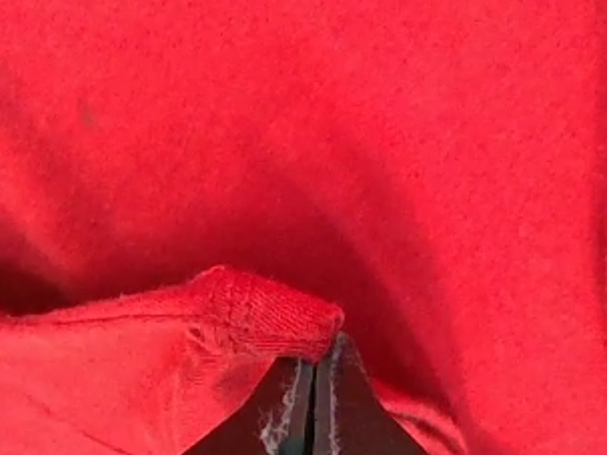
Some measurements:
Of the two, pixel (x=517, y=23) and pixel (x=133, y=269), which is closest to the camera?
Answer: pixel (x=517, y=23)
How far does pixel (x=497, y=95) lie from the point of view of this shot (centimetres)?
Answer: 19.9cm
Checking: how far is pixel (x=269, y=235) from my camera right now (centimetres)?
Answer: 22.0cm
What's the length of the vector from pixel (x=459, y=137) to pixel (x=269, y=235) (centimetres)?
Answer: 5.8cm
